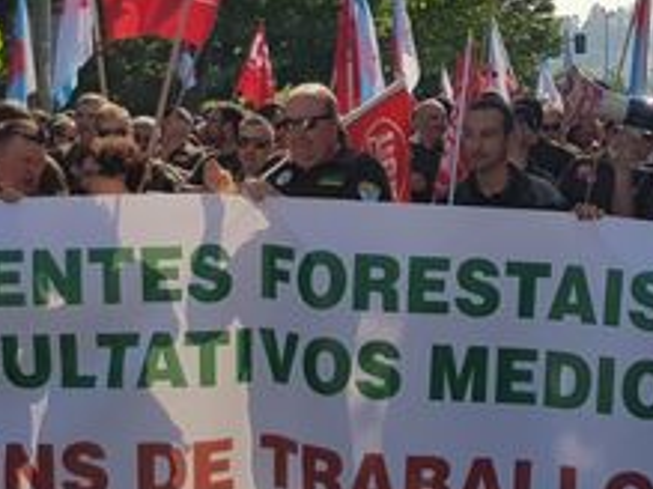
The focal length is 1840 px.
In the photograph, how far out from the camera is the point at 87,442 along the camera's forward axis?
19.9ft

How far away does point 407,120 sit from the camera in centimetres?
865

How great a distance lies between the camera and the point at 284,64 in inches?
1433

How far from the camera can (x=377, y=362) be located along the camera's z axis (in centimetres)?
597

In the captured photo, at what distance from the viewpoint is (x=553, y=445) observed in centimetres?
587

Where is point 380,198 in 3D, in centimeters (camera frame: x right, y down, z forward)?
(19, -17, 660)

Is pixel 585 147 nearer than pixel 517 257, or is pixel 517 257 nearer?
pixel 517 257

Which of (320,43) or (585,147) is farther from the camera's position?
(320,43)

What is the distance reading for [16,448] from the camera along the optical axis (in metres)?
6.10

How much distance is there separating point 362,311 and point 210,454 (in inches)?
26.7

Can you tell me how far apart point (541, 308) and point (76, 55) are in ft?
25.9

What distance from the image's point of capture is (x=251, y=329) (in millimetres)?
6070

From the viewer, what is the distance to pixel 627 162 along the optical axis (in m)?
7.55

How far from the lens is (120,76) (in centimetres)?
3772

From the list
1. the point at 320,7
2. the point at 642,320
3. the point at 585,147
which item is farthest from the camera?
the point at 320,7

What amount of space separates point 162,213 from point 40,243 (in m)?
0.42

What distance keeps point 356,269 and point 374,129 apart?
268 cm

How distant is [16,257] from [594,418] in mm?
1965

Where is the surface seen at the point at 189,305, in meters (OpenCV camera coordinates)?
(-0.44, 0.20, 6.08)

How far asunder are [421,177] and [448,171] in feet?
5.20

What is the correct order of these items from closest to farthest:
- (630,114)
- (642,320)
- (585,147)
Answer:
1. (642,320)
2. (630,114)
3. (585,147)

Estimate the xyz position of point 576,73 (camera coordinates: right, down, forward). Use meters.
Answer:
(2.06, -1.41, 14.97)
